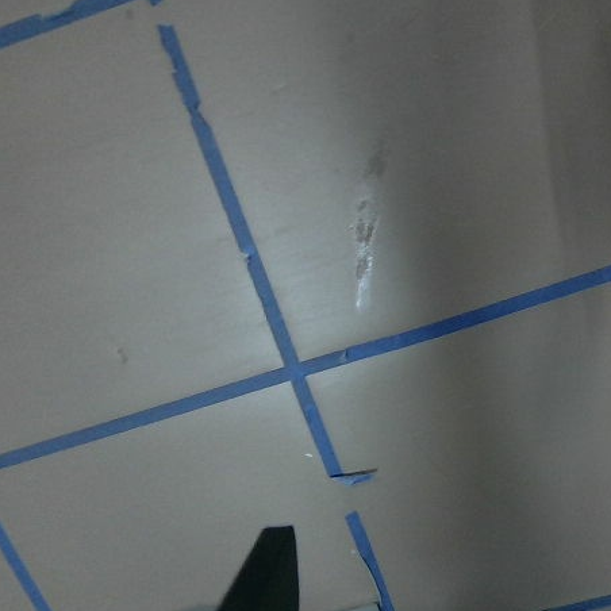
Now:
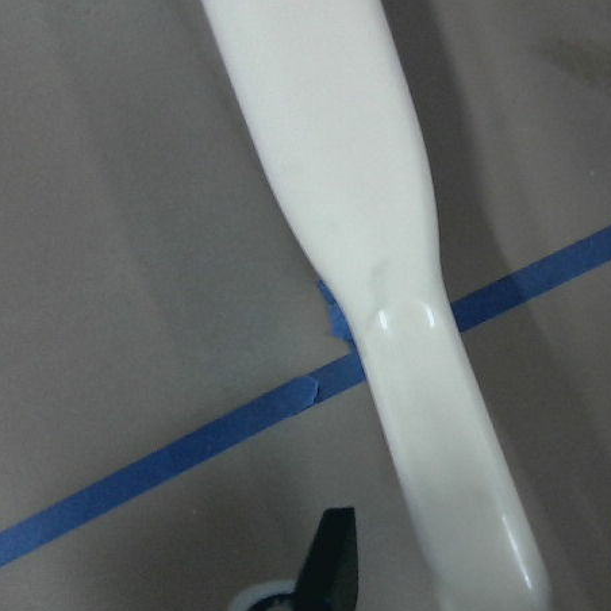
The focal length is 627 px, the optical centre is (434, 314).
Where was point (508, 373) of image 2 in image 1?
out of view
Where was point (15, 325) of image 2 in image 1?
[483, 216]
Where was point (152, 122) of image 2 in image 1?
[576, 121]
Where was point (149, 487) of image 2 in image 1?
[531, 306]
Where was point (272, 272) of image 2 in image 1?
out of view
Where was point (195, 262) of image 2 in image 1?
[581, 198]
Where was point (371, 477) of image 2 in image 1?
out of view
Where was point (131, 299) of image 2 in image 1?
[544, 211]
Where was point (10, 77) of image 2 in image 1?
[508, 84]
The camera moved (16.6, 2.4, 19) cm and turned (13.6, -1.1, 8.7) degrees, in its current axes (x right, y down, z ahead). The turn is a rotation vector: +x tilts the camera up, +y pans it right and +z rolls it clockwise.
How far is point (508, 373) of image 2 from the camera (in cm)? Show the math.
In image 1: out of view, so can't triangulate
Depth by eye ≈ 20.0 cm
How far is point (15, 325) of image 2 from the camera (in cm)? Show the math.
In image 1: (483, 216)
Lens distortion: small
Corrected for the turn = (483, 216) rotated by (-13.6, 1.1, -8.7) degrees = (491, 358)
Parallax in x = 491 - 15 = 476 px
Pixels from centre = 491 - 434 = 57 px
Depth = (focal length * move right - pixels from centre * move ahead) / parallax = (627 * 16.6 - 57 * 19) / 476 = (10408.2 - 1083) / 476 = 9325.2 / 476 = 19.6 cm
